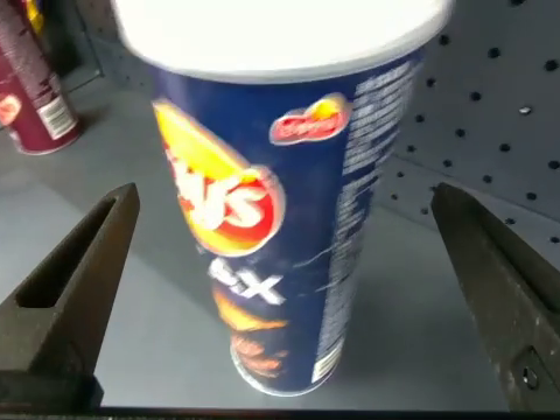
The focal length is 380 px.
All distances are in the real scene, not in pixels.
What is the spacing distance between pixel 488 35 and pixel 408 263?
0.486ft

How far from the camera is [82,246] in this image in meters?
0.092

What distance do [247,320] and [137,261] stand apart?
0.162 metres

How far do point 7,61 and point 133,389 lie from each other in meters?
0.270

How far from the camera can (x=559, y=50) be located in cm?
19.5

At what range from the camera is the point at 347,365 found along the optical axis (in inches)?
9.10

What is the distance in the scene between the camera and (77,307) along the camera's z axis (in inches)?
3.17

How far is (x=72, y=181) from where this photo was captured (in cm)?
33.9

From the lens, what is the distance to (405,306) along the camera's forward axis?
25.7 centimetres

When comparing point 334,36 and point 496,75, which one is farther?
point 496,75

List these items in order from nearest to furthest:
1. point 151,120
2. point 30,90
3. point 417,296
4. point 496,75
point 496,75
point 417,296
point 30,90
point 151,120

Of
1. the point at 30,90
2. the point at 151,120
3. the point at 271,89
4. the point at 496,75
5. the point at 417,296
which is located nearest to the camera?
the point at 271,89

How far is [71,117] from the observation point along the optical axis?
365 millimetres

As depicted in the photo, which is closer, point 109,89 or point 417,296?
point 417,296

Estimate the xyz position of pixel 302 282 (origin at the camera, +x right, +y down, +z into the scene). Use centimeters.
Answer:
(0.7, 2.3, 11.9)

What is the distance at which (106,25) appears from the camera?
0.393 m

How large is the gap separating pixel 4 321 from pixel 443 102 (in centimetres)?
24.2

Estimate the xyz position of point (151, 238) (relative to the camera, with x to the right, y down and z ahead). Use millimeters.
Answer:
(-100, 23, 295)

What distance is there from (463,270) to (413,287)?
165 mm

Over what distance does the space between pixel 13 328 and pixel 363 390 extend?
19.9 centimetres

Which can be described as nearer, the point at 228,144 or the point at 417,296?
the point at 228,144

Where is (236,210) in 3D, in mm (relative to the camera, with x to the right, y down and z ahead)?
(-11, 0, 96)

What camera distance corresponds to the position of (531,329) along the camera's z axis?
0.081 metres
